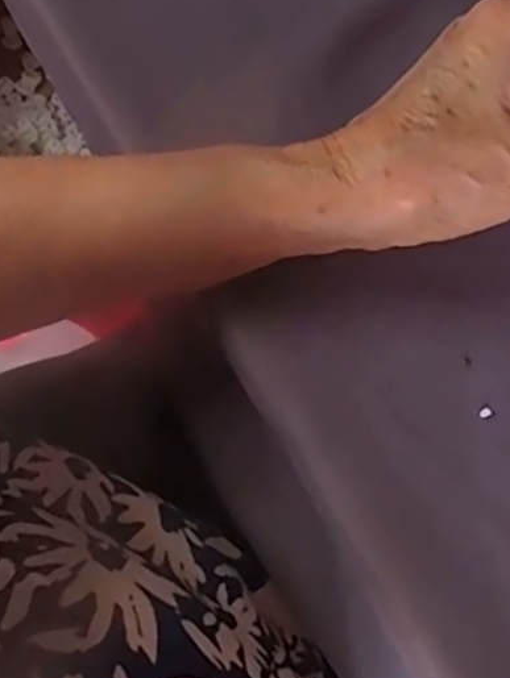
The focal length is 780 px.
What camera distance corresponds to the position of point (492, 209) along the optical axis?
24.9 centimetres

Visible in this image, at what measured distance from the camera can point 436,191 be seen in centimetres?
23.9

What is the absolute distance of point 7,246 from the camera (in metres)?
0.259

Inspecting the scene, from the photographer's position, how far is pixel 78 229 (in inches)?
10.03

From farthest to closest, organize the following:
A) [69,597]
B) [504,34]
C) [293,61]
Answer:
[293,61] > [69,597] > [504,34]

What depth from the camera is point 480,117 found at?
23.9 cm

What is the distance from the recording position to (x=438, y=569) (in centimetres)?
29.2

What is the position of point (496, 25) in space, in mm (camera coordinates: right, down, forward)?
(75, -98, 240)

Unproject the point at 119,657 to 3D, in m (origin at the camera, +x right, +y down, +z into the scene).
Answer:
(-0.047, 0.110, 0.277)

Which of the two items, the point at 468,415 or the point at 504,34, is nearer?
the point at 504,34

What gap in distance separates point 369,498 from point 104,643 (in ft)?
0.352

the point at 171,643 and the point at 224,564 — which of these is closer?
the point at 171,643

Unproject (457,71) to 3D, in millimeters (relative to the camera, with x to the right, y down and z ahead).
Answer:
(64, -84, 242)

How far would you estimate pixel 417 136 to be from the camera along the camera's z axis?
240mm

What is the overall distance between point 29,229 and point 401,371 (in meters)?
0.144

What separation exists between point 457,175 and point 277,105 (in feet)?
0.346

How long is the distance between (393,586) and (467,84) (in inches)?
7.07

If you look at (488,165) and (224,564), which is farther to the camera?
(224,564)

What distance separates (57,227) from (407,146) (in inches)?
4.57

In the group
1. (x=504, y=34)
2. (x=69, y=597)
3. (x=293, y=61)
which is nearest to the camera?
(x=504, y=34)

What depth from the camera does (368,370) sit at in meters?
0.297

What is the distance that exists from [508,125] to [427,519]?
142 millimetres

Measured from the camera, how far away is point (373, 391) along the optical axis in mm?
296
